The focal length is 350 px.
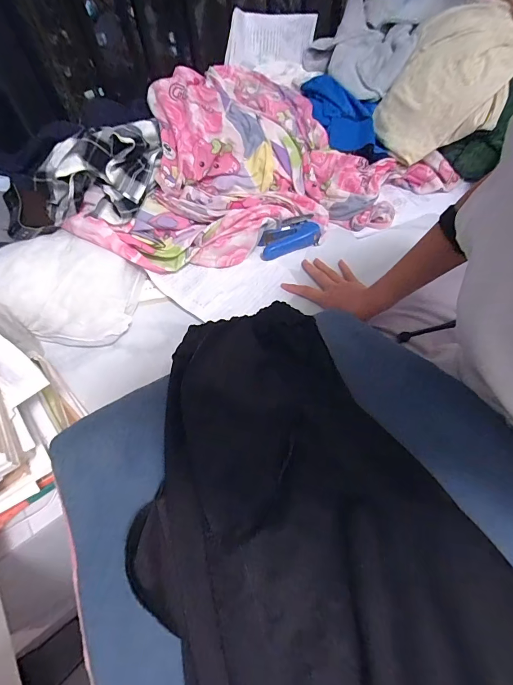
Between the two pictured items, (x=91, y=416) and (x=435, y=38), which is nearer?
(x=91, y=416)

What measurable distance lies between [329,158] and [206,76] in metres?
0.321

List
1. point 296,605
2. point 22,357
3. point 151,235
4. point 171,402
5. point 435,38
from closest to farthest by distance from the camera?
point 296,605, point 171,402, point 22,357, point 151,235, point 435,38

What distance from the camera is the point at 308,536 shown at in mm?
270

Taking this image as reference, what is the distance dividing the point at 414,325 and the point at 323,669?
1.661ft

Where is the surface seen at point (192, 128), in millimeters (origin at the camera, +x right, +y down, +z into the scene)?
(-124, -410, 680)

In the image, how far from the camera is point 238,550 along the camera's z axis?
0.886 ft

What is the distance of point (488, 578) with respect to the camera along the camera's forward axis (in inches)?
9.45

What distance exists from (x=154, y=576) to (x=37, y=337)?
47.5cm

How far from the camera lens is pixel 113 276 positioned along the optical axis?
23.52 inches

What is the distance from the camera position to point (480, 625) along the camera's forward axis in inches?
9.08

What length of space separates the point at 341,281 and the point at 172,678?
0.557 meters

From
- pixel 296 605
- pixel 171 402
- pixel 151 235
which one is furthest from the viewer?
pixel 151 235

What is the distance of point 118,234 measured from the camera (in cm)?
61.1

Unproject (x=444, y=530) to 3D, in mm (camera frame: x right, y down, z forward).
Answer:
(135, 136, 255)

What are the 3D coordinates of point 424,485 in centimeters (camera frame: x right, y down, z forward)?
(12.9, 11.0, 27.3)

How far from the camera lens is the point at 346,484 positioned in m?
0.283

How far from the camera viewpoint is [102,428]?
39.3 cm

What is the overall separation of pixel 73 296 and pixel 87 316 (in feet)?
0.132

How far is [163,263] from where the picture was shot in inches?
25.59

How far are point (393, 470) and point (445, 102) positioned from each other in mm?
766

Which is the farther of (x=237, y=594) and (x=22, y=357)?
(x=22, y=357)

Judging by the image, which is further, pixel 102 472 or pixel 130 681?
pixel 102 472
